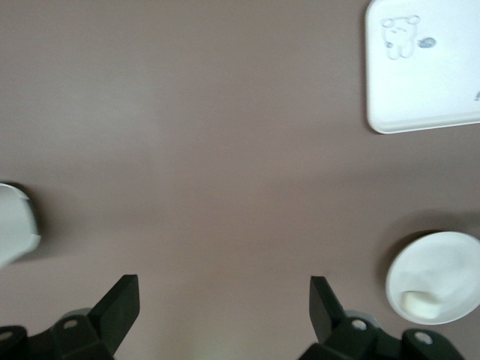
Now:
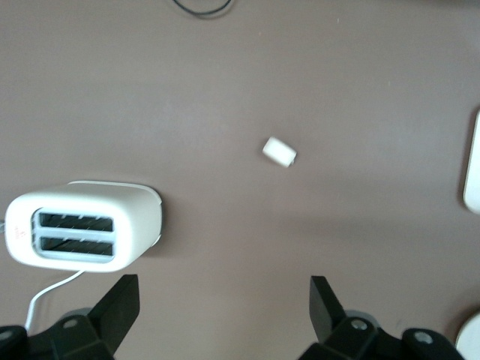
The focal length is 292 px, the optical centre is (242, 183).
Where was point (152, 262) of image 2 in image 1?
[38, 266]
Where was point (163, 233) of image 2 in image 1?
[41, 233]
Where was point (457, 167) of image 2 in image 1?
[355, 85]
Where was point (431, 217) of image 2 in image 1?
[338, 151]
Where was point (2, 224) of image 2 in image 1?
out of view
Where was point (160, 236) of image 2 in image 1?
[36, 236]
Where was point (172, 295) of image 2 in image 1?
[73, 296]
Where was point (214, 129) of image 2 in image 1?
[59, 98]
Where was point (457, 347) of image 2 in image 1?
[390, 285]
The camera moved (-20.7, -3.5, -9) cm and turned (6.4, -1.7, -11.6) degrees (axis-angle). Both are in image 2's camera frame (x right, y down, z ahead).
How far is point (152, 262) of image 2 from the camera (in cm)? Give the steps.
Match in image 1: (38, 266)
Lens distortion: small
Corrected for the turn = (38, 266) rotated by (-6.4, 1.7, 11.6) degrees = (29, 257)
Shift in x = 29 − 152 = -123 px
Pixels from centre = 29 − 242 = -213 px
Depth = (focal length × move right − pixels from centre × move ahead) / shift = (292 × (-20.7) − (-213) × (-9)) / (-123) = (-6044.4 − 1917) / (-123) = -7961.4 / (-123) = 64.7 cm
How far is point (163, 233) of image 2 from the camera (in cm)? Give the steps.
Match in image 1: (41, 233)
Lens distortion: small
Corrected for the turn = (41, 233) rotated by (-6.4, 1.7, 11.6) degrees = (41, 225)
Shift in x = 41 − 163 = -122 px
Pixels from centre = 41 − 242 = -201 px
Depth = (focal length × move right − pixels from centre × move ahead) / shift = (292 × (-20.7) − (-201) × (-9)) / (-122) = (-6044.4 − 1809) / (-122) = -7853.4 / (-122) = 64.4 cm
